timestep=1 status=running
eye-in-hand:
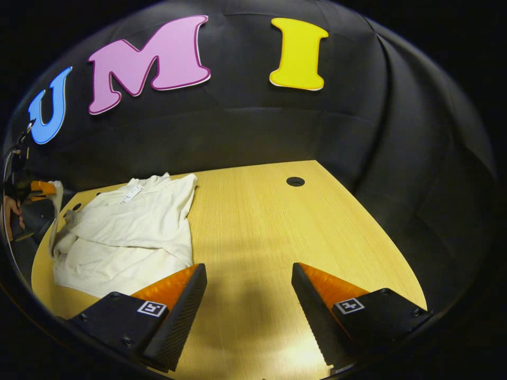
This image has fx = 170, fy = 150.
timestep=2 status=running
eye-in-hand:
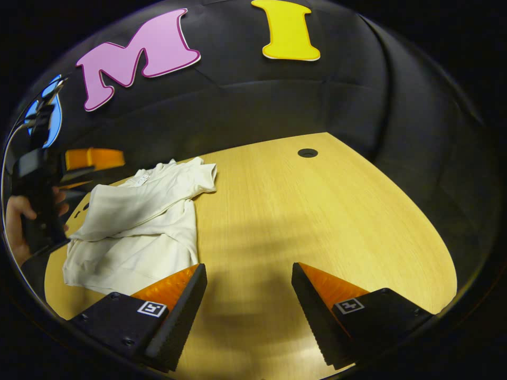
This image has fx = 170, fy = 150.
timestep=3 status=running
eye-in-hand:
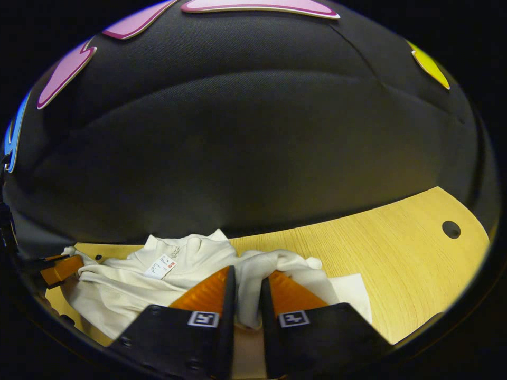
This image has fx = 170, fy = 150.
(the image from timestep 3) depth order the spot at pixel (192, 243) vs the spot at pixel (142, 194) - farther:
spot at pixel (192, 243)
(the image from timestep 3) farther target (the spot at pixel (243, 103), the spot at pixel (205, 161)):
spot at pixel (205, 161)
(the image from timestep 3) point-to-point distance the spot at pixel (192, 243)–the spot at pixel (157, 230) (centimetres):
7.0
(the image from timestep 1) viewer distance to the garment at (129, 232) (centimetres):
31.8
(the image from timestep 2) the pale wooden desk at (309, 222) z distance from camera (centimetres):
25.6
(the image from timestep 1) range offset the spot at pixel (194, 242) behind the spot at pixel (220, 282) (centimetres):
7.5
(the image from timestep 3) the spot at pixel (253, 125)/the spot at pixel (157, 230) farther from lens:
spot at pixel (157, 230)
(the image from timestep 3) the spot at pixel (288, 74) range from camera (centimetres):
10.8
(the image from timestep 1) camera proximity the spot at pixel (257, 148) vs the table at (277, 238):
table at (277, 238)
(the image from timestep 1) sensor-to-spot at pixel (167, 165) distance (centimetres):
52.4
